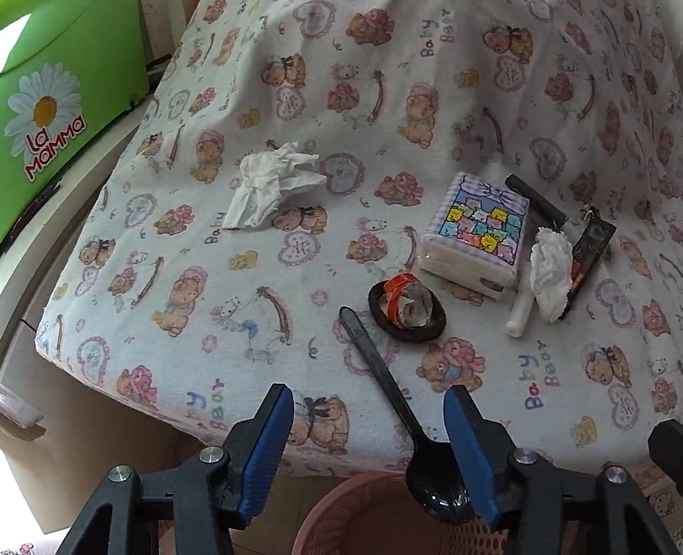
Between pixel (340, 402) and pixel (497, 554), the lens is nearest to pixel (340, 402).
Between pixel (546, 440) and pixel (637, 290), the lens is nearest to pixel (546, 440).
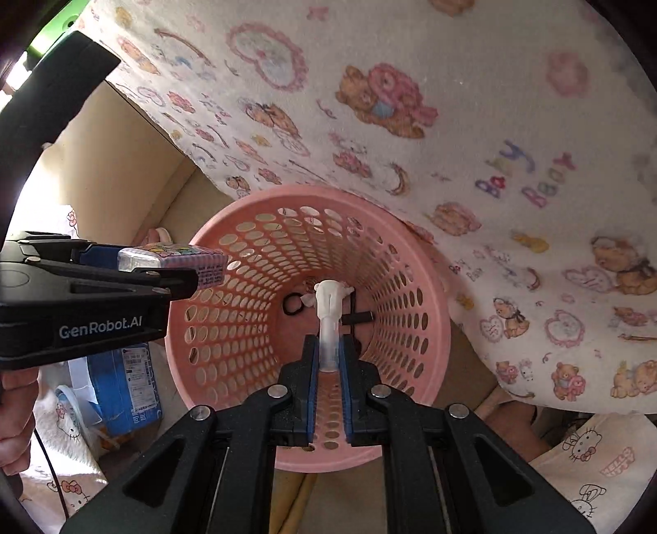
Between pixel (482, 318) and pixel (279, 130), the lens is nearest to pixel (279, 130).
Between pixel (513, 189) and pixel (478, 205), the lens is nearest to pixel (513, 189).
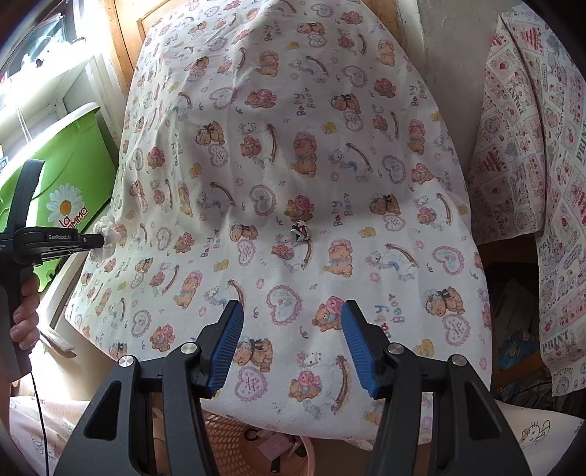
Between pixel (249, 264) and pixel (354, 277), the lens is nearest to pixel (354, 277).
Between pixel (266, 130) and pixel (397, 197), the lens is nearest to pixel (266, 130).
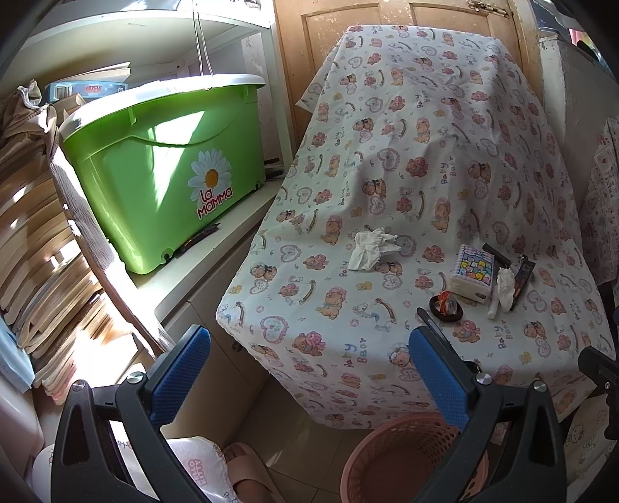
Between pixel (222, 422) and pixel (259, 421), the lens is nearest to pixel (222, 422).
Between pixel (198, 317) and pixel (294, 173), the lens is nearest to pixel (198, 317).
